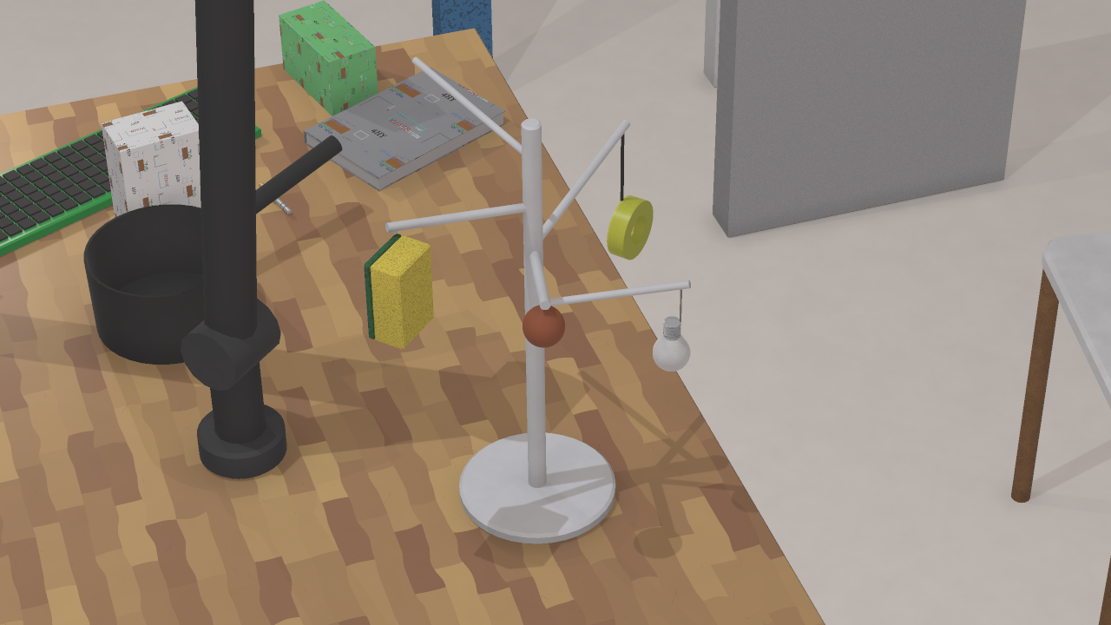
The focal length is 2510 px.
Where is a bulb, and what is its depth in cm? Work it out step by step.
Pixel: (671, 346)
Endpoints: (671, 316), (671, 371)
Size in the image = 371 - 316 = 55 px
Physical size: about 5.4 cm
Depth = focal length * physical size / size in the image = 2510 * 5.4 / 55 = 246.4 cm
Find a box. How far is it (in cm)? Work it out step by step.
Pixel: (328, 56)
Endpoints: (283, 14), (369, 96)
Size in the image = sqrt((369 - 283)^2 + (96 - 14)^2) = 119 px
Physical size: about 15.4 cm
Depth = focal length * physical size / size in the image = 2510 * 15.4 / 119 = 324.8 cm
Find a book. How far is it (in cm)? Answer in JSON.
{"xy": [404, 129], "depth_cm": 305.8}
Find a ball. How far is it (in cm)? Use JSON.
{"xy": [543, 326], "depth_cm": 230.3}
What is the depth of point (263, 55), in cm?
468.4
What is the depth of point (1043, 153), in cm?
441.1
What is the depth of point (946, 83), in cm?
417.2
